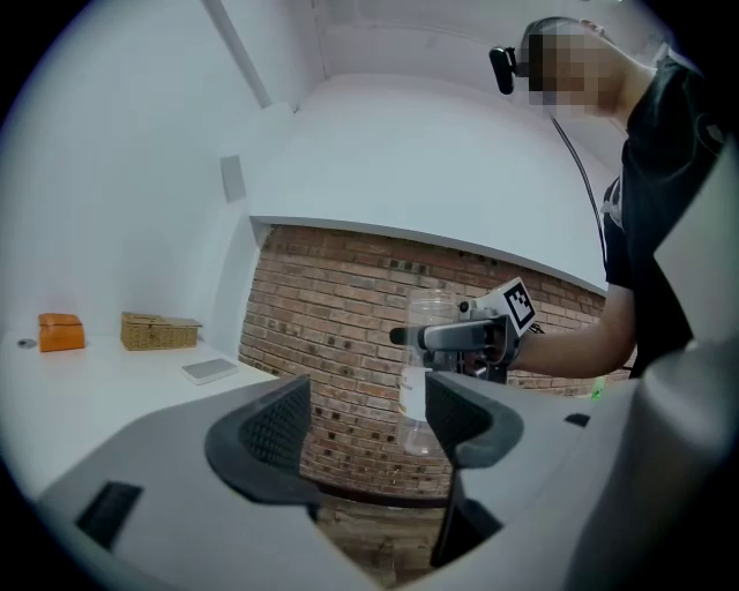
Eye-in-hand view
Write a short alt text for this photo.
Person using a gripper to hold a clear container
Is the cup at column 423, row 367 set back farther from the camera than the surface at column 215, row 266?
Nope.
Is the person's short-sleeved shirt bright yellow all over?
No, the shirt is mostly black.
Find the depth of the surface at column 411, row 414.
Around 175mm.
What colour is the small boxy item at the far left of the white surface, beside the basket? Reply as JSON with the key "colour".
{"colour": "orange"}
